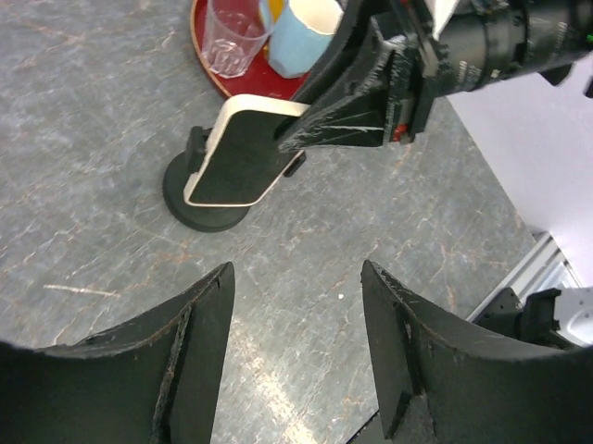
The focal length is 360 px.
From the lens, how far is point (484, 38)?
205mm

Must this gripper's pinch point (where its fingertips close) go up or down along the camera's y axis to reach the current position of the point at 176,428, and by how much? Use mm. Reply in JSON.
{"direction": "down", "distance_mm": 27}

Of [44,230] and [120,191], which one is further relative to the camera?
[120,191]

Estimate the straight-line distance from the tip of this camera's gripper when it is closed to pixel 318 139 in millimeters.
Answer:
141

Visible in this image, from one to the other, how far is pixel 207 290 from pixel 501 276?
0.68 m

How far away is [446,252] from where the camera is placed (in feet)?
2.02

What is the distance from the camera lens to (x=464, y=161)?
710 mm

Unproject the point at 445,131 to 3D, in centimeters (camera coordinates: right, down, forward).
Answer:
(28.2, -18.0, 71.1)

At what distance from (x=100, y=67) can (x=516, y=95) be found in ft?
2.31

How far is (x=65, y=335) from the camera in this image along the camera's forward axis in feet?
1.16

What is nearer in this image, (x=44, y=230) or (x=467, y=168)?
(x=44, y=230)

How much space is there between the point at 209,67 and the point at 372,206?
12.45 inches

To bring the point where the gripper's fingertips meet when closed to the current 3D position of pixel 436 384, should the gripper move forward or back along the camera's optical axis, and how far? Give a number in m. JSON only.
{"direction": "back", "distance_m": 0.083}

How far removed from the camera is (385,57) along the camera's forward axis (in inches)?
7.49

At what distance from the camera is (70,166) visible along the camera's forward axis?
1.320ft

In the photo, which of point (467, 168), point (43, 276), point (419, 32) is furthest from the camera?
point (467, 168)

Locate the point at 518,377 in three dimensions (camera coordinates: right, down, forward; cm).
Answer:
(2.8, 2.0, 4.6)

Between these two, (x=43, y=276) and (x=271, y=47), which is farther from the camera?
(x=271, y=47)

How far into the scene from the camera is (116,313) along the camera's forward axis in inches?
14.94

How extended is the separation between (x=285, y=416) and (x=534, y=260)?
1.895 ft

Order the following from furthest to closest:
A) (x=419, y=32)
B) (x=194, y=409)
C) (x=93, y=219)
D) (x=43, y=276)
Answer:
(x=93, y=219)
(x=43, y=276)
(x=419, y=32)
(x=194, y=409)

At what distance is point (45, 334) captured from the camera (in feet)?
1.14

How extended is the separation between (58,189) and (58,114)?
0.09 metres

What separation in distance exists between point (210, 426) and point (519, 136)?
79.4 centimetres

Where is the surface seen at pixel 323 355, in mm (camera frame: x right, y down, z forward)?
(28, 170, 465)

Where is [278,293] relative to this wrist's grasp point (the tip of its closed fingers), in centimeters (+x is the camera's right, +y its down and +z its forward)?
(-2.8, 7.1, 31.4)

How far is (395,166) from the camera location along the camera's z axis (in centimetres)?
62.1
